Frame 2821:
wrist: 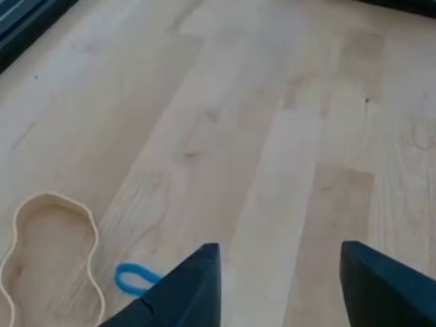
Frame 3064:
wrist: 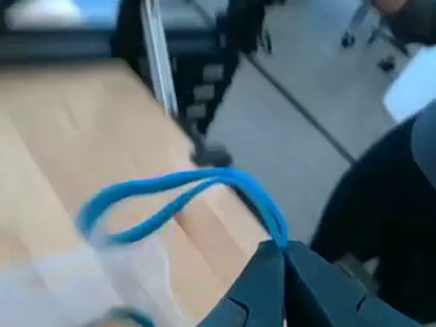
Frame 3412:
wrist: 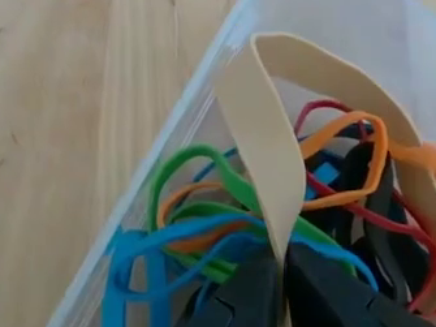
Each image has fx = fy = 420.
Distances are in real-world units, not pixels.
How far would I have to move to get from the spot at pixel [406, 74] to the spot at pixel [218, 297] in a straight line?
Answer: 16.7 cm
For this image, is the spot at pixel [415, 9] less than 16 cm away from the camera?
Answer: nope
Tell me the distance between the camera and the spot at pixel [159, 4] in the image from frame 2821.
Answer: 49.8 cm
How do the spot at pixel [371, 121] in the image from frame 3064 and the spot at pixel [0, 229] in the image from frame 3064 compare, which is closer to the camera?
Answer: the spot at pixel [0, 229] in the image from frame 3064
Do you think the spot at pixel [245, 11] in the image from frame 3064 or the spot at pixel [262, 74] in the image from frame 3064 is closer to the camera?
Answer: the spot at pixel [245, 11] in the image from frame 3064
